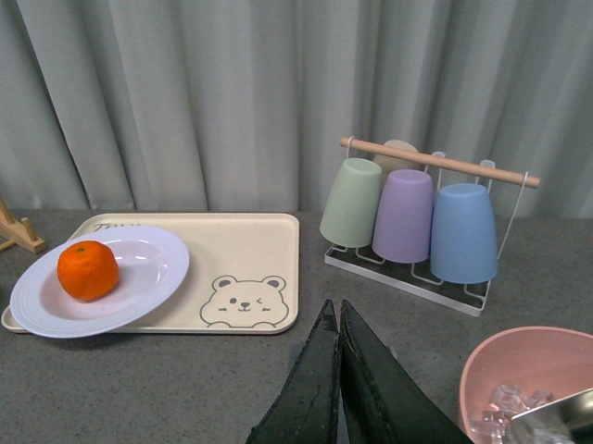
Tell me the distance between the camera and the surface at (89, 340). Give it in centimeters.
=> It's about 44.7 cm away.
80 cm — is the surface at (111, 247) closer than that to the camera?
=> Yep
Pick the farther one: the surface at (31, 118) or the surface at (507, 306).
=> The surface at (31, 118) is further.
Checking: how far is the surface at (89, 340) from the surface at (31, 118)? Give it in centimeters.
=> About 40.5 cm apart.
Which one's further back, the surface at (487, 290) or the surface at (344, 85)?
=> The surface at (344, 85).
Is the gap between the camera and the surface at (570, 45) smaller than 90 cm?
=> Yep
